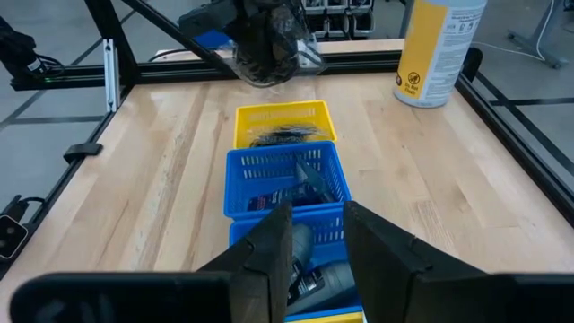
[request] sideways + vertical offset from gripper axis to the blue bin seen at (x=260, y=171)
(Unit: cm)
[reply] Left: 5.3 cm; down: 11.0 cm.
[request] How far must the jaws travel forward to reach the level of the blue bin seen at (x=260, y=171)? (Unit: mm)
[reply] Approx. 308 mm.
